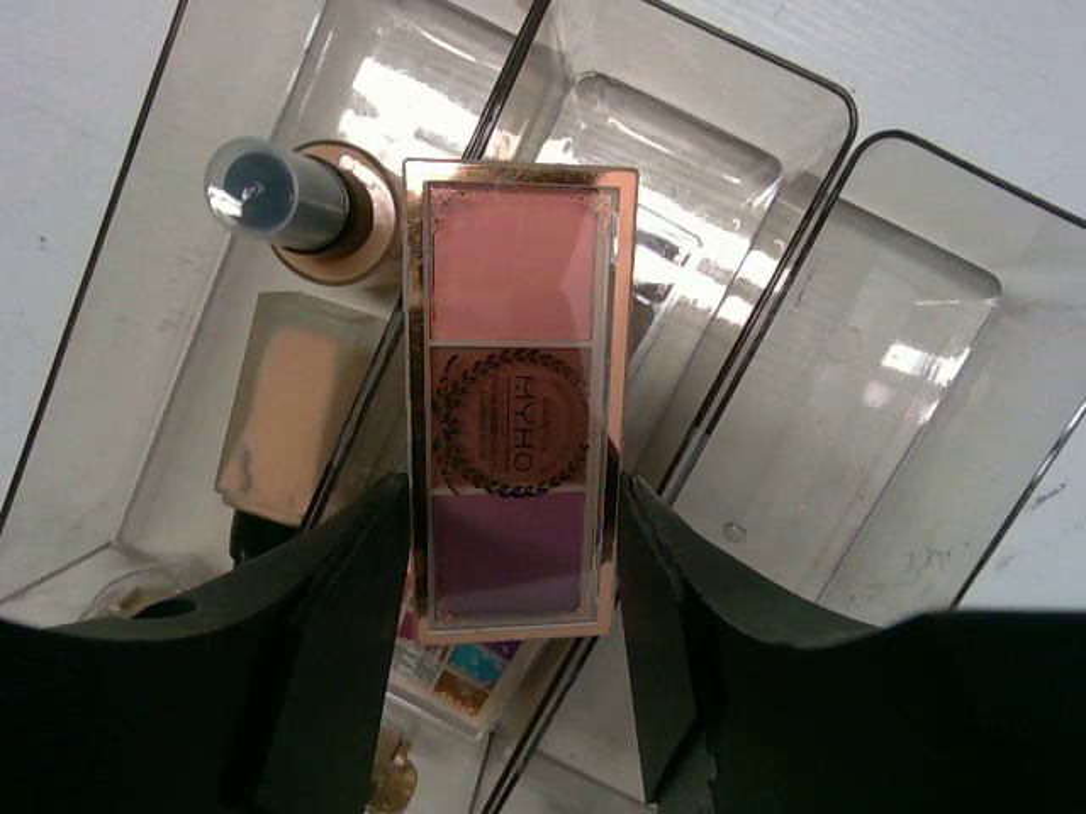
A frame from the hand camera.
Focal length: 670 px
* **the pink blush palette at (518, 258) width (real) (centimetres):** 4.4
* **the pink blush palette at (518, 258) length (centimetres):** 10.1
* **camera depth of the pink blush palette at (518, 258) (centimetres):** 13.1
